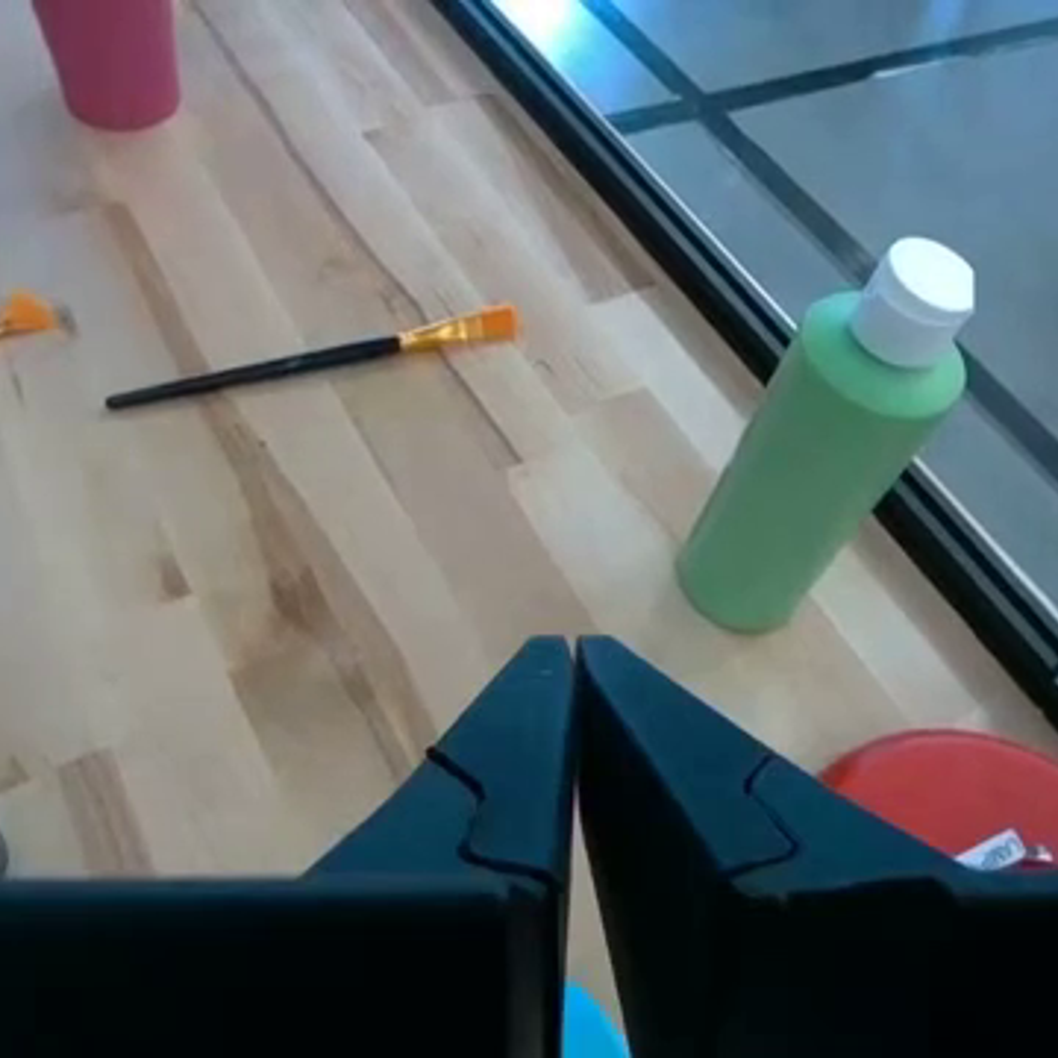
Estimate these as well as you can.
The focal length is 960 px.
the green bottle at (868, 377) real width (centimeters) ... 4.6
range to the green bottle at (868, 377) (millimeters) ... 267
